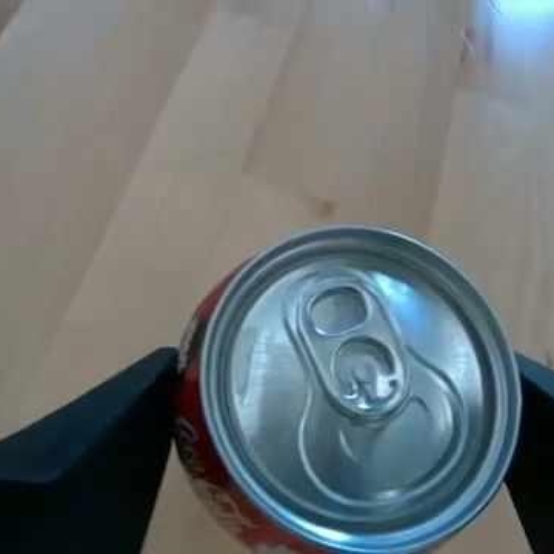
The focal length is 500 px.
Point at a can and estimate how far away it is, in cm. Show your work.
Pixel: (350, 400)
Opposite edges: (180, 390), (519, 390)
Size in the image = 519 - 180 = 339 px
Real size ≈ 5.9 cm
Distance from the camera = focal length · real size / size in the image = 500 · 5.9 / 339 = 8.7 cm
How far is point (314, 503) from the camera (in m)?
0.078
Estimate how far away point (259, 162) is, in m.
0.241
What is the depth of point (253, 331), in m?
0.087
